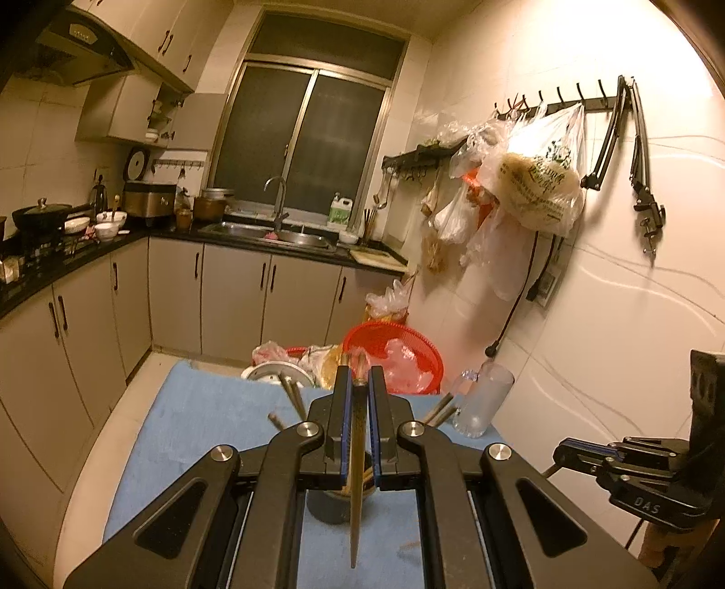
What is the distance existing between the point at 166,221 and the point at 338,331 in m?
1.19

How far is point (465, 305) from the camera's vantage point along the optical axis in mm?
935

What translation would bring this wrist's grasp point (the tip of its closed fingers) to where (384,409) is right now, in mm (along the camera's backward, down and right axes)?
(44, 1, 8)

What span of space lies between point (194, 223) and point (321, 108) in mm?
1170

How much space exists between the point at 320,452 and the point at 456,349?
3.118 feet

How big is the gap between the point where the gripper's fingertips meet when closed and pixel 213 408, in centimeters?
40.7

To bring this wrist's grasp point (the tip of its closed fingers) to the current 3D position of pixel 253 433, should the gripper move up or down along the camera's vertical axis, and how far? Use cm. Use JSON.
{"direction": "down", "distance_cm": 18.0}

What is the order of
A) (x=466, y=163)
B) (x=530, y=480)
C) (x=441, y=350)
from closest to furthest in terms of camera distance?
(x=530, y=480) → (x=466, y=163) → (x=441, y=350)

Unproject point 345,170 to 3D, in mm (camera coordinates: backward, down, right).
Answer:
(-1837, -937, -105)

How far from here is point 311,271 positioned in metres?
1.40

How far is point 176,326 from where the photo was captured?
4.502ft

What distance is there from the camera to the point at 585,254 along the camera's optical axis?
47.8cm

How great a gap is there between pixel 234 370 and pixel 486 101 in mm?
1913

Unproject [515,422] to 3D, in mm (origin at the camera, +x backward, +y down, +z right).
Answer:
(-608, 320, 412)

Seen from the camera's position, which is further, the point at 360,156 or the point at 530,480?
the point at 360,156

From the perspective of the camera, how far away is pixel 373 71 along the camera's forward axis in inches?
60.52

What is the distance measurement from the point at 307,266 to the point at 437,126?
1.07m

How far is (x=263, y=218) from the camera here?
5.747ft

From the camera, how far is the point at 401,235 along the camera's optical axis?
1584 millimetres

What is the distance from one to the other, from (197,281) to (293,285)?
534mm

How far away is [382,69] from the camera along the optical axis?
153.9 cm

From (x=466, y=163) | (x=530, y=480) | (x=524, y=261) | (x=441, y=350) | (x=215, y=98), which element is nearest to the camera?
(x=530, y=480)

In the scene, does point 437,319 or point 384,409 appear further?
point 437,319

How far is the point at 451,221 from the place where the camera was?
936mm

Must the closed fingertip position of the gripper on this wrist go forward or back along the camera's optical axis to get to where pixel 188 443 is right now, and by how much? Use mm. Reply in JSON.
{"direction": "forward", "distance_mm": 194}

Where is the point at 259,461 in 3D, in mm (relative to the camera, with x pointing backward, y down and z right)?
(-67, 46, -29)

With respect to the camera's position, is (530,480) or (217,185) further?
(217,185)
